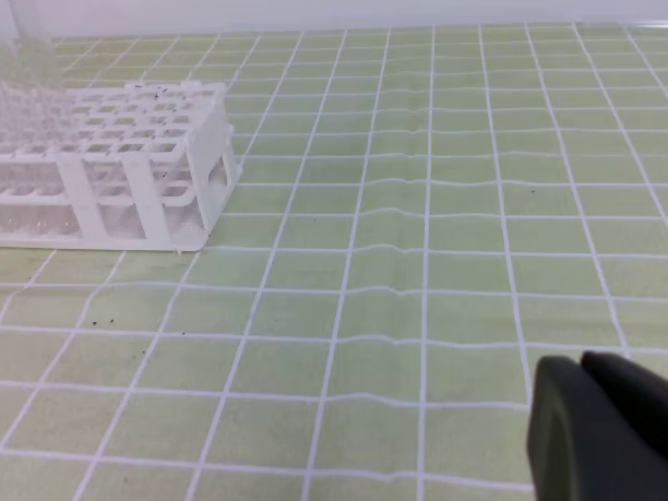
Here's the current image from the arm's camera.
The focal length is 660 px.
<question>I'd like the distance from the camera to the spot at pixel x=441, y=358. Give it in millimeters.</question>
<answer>around 323 mm</answer>
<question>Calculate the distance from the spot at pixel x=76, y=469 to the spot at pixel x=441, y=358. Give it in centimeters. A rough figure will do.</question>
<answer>around 17 cm</answer>
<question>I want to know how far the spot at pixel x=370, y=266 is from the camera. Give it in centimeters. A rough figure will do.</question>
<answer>around 39 cm</answer>
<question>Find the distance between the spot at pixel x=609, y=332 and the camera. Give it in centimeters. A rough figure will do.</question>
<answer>around 33 cm</answer>
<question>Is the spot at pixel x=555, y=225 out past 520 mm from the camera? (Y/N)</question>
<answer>N</answer>
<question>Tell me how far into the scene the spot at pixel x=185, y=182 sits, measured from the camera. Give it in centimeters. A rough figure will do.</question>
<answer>around 39 cm</answer>
